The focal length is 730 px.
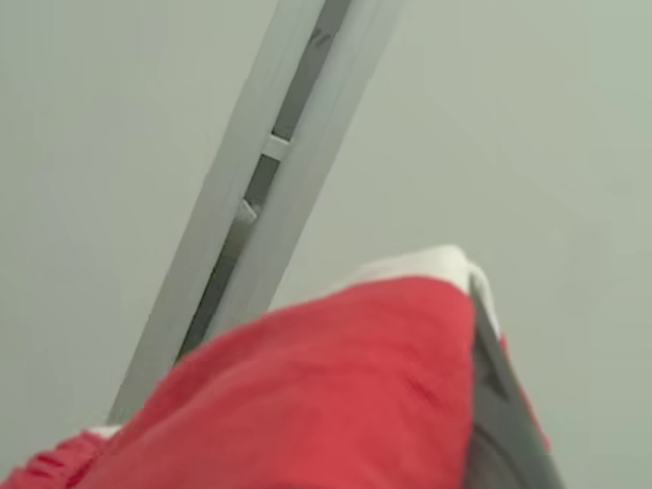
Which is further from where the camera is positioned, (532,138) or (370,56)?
(532,138)

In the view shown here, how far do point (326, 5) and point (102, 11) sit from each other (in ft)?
0.55

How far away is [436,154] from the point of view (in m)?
0.63

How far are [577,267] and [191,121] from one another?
1.315 feet

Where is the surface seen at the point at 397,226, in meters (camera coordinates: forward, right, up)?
(0.634, 0.064, 0.015)

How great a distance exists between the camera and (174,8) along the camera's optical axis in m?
0.53

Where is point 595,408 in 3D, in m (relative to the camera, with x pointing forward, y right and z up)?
(0.760, 0.293, -0.179)

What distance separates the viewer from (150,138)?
55.3 cm

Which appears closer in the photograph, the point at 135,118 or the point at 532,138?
the point at 135,118

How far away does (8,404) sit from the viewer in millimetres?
574

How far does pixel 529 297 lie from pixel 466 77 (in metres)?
0.23

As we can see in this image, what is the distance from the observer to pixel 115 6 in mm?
519

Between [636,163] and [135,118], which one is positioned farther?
[636,163]

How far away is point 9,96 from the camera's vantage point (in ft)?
1.69

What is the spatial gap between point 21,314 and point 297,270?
21.1 cm

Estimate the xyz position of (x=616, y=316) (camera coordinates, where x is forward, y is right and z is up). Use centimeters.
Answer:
(73.7, 30.7, -7.7)

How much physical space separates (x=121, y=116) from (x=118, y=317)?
0.16 meters

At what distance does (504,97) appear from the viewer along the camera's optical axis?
63.1cm

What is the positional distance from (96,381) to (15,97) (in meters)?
0.23

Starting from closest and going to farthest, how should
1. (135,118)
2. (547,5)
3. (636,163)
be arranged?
1. (135,118)
2. (547,5)
3. (636,163)

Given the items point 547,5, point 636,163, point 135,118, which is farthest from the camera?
point 636,163

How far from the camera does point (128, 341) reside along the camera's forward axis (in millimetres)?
591

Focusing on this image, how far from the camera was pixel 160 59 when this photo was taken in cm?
53.9
